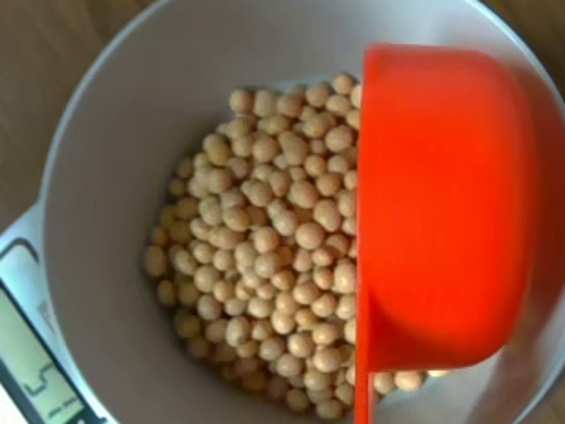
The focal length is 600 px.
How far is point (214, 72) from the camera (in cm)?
14.4
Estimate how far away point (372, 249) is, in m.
0.099
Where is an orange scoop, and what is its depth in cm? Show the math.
Location: (448, 142)
Endpoints: (360, 273), (529, 276)
Size in pixels = sqrt((529 - 360)**2 + (276 - 273)**2) = 169 px
True size ~ 3.0 cm
Depth = focal length * true size / size in pixels = 600 * 3.0 / 169 = 10.7 cm
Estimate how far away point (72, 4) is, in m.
0.216
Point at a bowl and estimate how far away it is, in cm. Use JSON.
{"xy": [273, 23], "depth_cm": 13.7}
